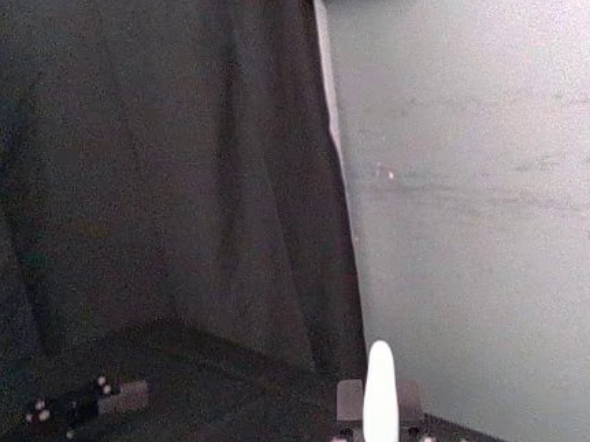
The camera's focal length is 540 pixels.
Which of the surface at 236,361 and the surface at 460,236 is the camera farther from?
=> The surface at 460,236.
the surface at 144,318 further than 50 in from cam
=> No.
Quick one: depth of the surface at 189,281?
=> Around 35.3 in.
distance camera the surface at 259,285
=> Around 36.8 in.
